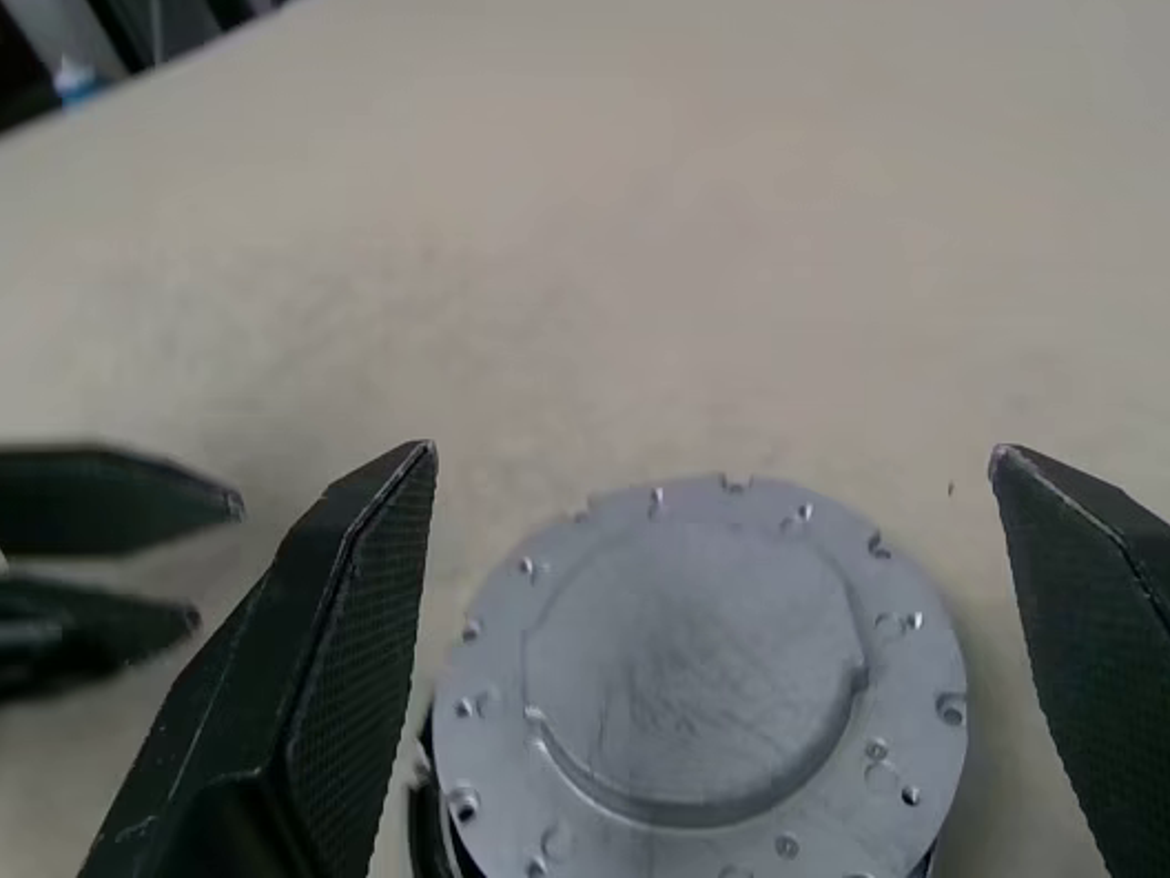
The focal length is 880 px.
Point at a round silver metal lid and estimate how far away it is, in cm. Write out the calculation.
Pixel: (703, 692)
Edge pixels: (439, 676), (967, 676)
Span in the image = 967 - 439 = 528 px
Real span ≈ 7.5 cm
Depth = focal length · real span / span in the image = 880 · 7.5 / 528 = 12.5 cm
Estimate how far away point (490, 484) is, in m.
0.21
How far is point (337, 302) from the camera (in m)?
0.29
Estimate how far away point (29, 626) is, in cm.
13.1
